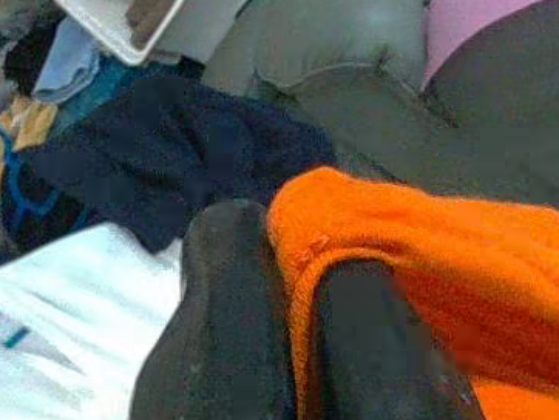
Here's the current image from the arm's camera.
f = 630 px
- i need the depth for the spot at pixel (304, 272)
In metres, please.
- 0.072 metres
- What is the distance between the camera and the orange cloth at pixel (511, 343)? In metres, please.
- 0.091 metres
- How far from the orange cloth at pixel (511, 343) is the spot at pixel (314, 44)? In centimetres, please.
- 80.5 centimetres
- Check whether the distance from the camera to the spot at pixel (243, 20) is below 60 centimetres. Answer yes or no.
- no
